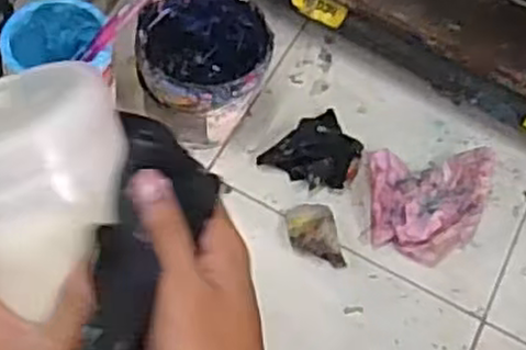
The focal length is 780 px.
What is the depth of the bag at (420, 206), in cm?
76.1
